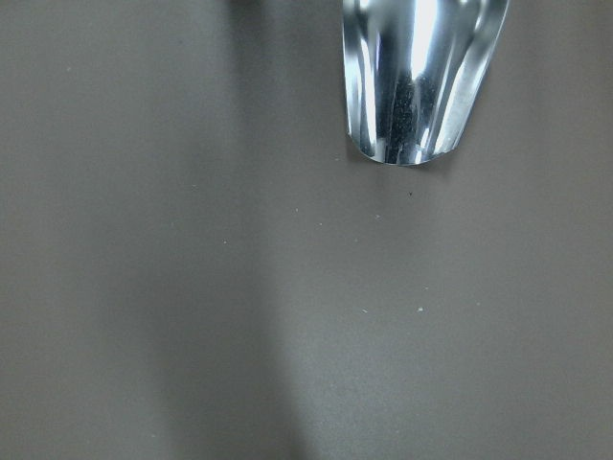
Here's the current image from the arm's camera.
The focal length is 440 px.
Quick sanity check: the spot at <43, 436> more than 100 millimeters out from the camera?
yes
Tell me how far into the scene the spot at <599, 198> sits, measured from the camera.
303 millimeters
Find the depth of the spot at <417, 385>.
310 millimeters
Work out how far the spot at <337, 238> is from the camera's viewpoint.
306 millimeters
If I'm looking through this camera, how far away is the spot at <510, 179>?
303 millimeters
